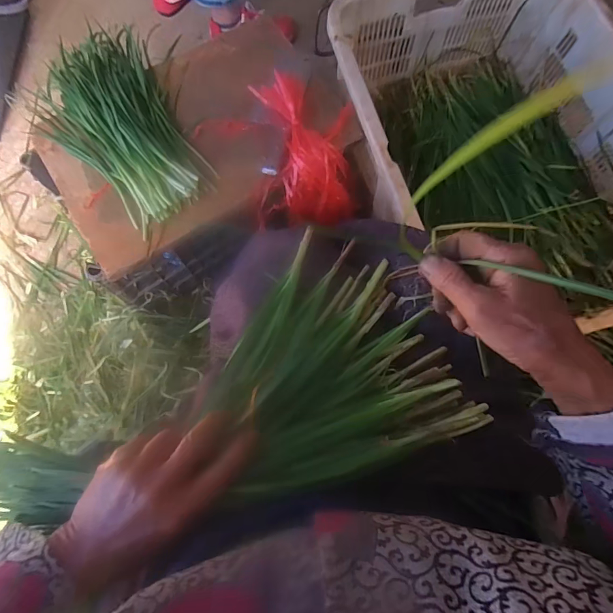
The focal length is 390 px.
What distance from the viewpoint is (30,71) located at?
1.126 m

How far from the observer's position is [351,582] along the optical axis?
21.6 centimetres

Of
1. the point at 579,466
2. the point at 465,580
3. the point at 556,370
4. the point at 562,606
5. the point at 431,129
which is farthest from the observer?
the point at 431,129

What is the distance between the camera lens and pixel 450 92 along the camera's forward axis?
85.4 centimetres

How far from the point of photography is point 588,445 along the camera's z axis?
0.887 ft

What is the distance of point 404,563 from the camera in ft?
0.739

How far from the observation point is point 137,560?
0.283m

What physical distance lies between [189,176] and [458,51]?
0.699 metres

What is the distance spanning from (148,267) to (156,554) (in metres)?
0.493

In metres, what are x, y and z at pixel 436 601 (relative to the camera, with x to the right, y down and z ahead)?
(0.070, 0.158, 0.210)

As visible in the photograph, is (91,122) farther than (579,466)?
Yes

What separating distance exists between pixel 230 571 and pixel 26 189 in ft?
3.848

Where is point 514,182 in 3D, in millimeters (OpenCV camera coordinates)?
(386, -229, 725)

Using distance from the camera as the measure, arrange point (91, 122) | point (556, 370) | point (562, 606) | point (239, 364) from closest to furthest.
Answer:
point (562, 606)
point (556, 370)
point (239, 364)
point (91, 122)

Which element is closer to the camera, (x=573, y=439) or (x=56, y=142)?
(x=573, y=439)

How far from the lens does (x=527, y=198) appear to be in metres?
0.705

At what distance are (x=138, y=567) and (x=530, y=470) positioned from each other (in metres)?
0.371

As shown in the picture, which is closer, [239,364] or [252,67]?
[239,364]

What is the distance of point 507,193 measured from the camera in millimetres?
720

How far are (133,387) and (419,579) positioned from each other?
58.2 cm

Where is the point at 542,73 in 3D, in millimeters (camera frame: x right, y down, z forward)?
(510, -504, 845)

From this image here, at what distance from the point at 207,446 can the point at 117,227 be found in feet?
1.615

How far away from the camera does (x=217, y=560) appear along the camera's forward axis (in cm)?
23.8
